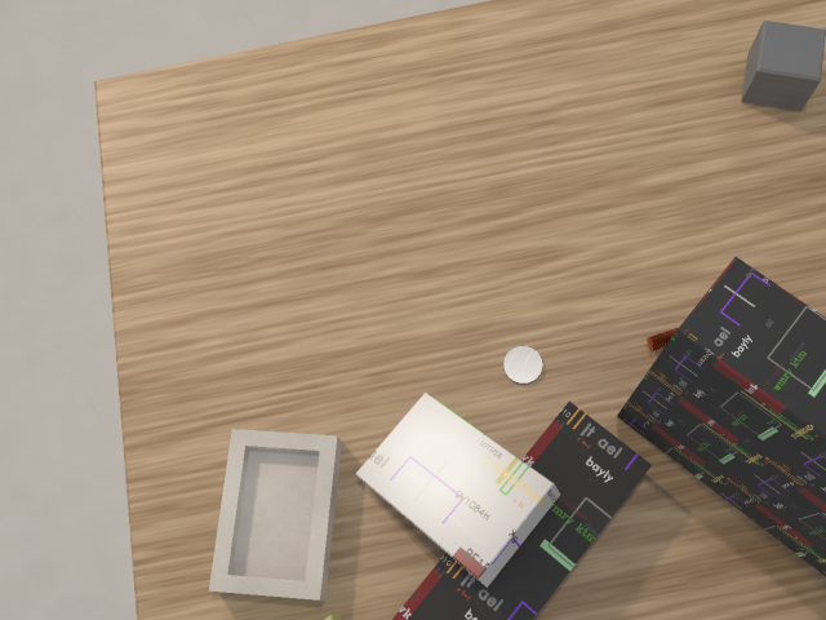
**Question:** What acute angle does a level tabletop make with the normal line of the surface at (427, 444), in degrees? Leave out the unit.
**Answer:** 68

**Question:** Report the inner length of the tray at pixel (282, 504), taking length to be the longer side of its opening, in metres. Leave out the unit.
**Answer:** 0.061

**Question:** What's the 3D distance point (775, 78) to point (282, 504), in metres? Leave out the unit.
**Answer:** 0.337

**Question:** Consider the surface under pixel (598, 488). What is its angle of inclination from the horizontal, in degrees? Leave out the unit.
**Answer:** 0

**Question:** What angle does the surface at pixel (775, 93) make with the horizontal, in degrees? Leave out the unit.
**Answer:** 90

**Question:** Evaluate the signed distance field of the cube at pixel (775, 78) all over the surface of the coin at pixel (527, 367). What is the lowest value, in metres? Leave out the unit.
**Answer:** 0.185

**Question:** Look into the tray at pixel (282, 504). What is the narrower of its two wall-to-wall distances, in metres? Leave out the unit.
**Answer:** 0.037

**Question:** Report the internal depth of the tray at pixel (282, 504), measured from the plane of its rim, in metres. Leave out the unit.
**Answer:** 0.008

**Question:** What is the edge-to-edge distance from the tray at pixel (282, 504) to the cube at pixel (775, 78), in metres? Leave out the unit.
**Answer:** 0.288

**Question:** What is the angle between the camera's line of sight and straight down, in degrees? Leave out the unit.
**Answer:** 19

